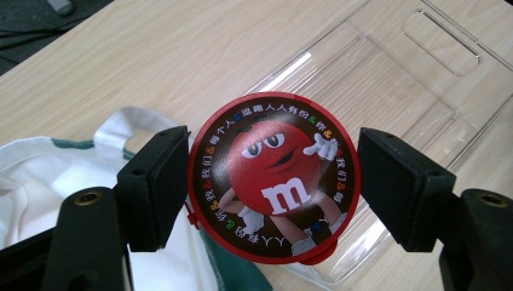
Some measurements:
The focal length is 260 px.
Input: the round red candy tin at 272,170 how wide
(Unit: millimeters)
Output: About 58 mm across.
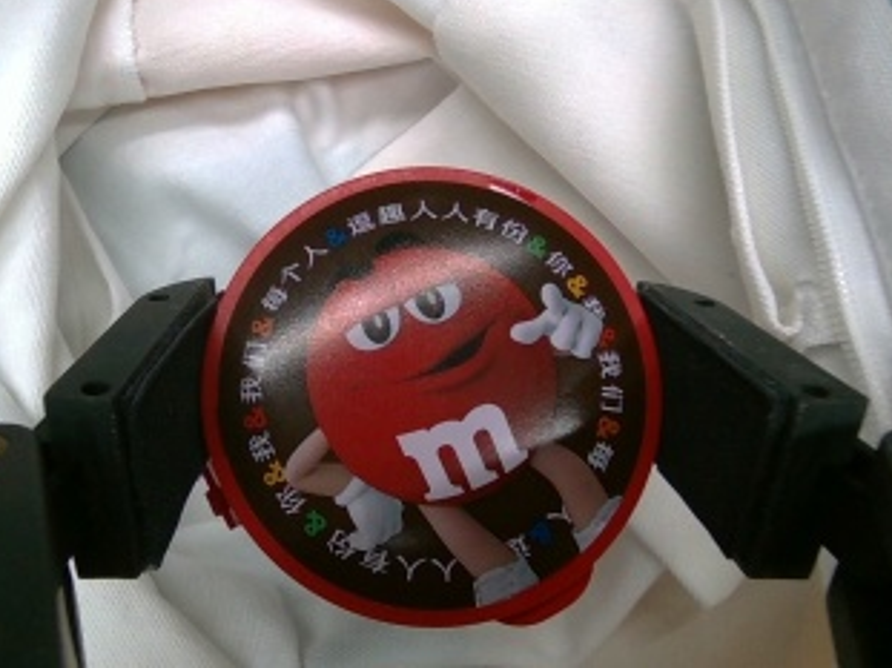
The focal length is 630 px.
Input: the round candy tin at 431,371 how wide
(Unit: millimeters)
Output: About 58 mm across.
